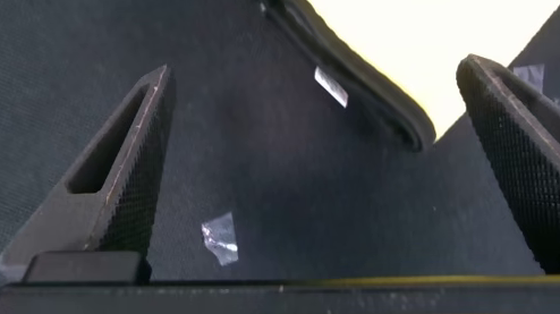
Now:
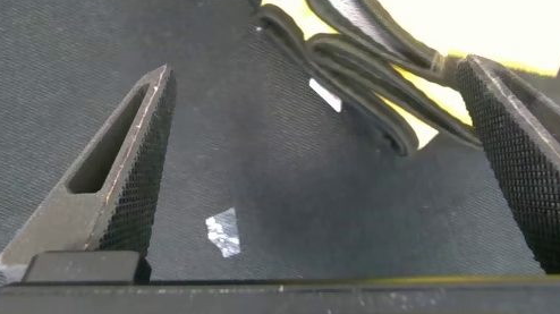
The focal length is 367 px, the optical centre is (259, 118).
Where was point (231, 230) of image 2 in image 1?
[229, 236]
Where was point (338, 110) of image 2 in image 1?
[344, 105]
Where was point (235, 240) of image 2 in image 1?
[232, 247]
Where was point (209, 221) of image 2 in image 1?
[204, 227]
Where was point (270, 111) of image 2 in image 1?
[270, 108]
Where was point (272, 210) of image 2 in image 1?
[272, 214]
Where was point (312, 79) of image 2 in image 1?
[317, 70]
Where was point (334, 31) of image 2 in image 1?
moved
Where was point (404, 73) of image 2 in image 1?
moved
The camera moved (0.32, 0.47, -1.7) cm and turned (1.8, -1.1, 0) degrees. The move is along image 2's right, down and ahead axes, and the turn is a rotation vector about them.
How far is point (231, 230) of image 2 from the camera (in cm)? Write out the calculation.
Match in image 1: (229, 236)
Lens distortion: small
Corrected for the turn = (229, 236) rotated by (-1.8, 1.1, 0) degrees = (236, 249)
Shift in y = 249 − 230 = 19 px
Pixels from centre = 249 − 118 = 131 px
Depth = (focal length × move down − pixels from centre × move ahead) / shift = (367 × 0.47 − 131 × (-1.7)) / 19 = (172.49 − (-222.7)) / 19 = 395.19 / 19 = 20.8 cm
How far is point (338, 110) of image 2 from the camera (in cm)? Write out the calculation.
Match in image 1: (344, 105)
Lens distortion: small
Corrected for the turn = (344, 105) rotated by (-1.8, 1.1, 0) degrees = (351, 117)
Shift in x = 351 − 338 = 13 px
Pixels from centre = 351 − 259 = 92 px
Depth = (focal length × move right − pixels from centre × move ahead) / shift = (367 × 0.32 − 92 × (-1.7)) / 13 = (117.44 − (-156.4)) / 13 = 273.84 / 13 = 21.1 cm
